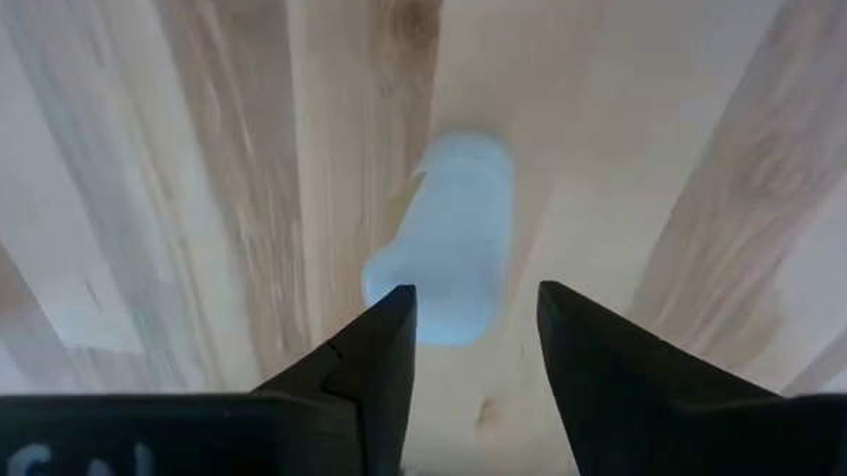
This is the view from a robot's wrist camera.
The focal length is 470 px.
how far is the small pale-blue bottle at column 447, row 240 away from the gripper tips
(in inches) 0.7
